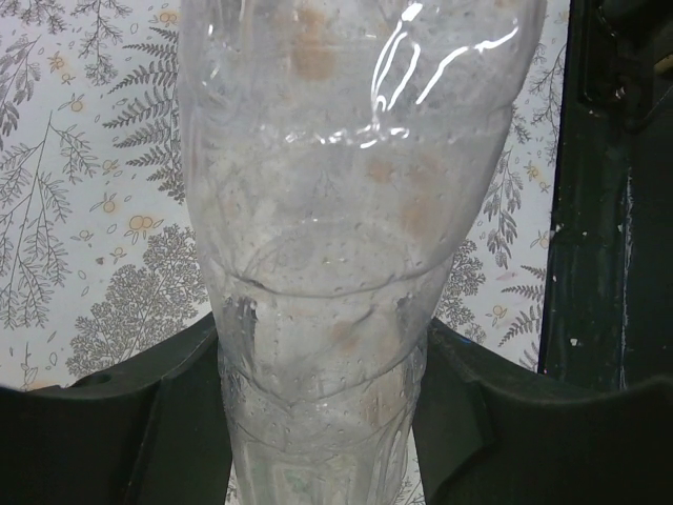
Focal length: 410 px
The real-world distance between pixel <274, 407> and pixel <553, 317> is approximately 30.7 centimeters.
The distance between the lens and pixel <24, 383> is 27.4 centimeters.
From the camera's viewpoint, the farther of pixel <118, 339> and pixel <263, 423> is pixel <118, 339>.
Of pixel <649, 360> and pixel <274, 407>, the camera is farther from pixel <649, 360>.
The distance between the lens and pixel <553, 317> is 33.3 centimeters.
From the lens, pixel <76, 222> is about 30.1 centimeters away.
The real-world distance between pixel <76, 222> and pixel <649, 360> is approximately 46.0 centimeters.
